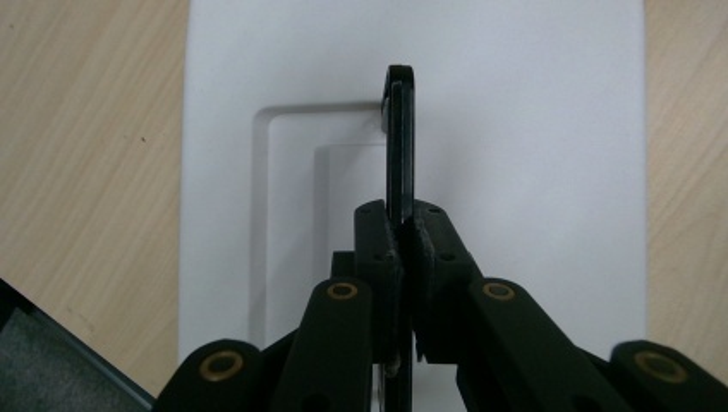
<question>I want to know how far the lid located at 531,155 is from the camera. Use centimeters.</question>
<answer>17.1</answer>
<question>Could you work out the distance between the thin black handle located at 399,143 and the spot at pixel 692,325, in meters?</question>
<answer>0.158</answer>
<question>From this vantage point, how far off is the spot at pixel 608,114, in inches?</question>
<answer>6.6</answer>
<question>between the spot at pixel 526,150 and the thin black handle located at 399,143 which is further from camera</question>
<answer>spot at pixel 526,150</answer>
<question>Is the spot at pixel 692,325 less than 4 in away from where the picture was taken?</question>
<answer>no</answer>
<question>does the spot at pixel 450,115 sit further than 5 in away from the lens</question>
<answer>yes</answer>
